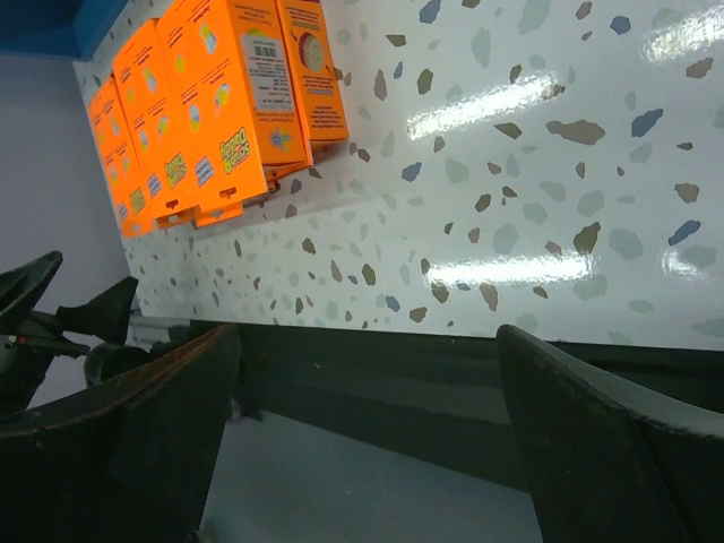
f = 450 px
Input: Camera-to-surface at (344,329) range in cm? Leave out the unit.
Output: 41.3
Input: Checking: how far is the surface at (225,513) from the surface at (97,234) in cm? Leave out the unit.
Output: 52.9
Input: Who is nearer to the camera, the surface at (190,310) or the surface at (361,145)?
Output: surface at (361,145)
